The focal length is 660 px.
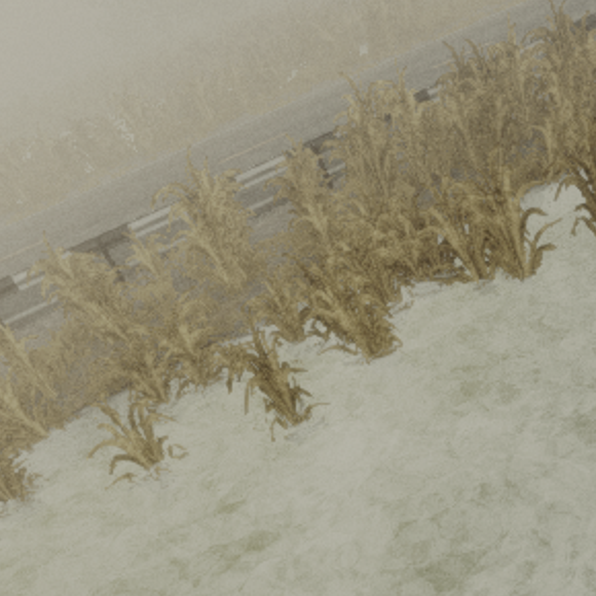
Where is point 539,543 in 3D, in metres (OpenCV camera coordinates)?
(2.03, 2.06, 5.22)

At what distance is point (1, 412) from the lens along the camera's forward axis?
8.40 meters

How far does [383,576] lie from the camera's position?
5818 millimetres

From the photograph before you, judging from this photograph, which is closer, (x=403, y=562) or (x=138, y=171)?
(x=403, y=562)

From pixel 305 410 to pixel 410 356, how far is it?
1797 millimetres

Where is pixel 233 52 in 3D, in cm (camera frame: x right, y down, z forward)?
(-244, -1013, 2816)

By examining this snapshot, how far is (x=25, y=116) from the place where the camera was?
33.3m

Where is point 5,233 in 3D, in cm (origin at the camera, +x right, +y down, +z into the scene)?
(-711, -160, 1802)

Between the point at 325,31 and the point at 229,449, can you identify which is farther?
the point at 325,31

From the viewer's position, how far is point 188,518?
763cm

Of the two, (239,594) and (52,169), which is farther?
(52,169)

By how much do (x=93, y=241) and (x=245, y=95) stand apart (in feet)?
38.2

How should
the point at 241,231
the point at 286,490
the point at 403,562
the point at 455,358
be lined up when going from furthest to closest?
the point at 241,231
the point at 455,358
the point at 286,490
the point at 403,562

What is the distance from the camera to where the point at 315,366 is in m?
9.02

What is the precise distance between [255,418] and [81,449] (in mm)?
2395

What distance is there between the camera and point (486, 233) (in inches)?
307

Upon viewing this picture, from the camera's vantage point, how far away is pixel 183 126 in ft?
70.4

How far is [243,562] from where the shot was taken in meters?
6.73

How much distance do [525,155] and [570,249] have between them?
2.58 m

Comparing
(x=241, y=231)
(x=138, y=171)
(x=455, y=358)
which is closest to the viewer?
(x=455, y=358)

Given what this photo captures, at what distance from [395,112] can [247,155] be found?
5.97 metres

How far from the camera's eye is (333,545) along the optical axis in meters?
6.39
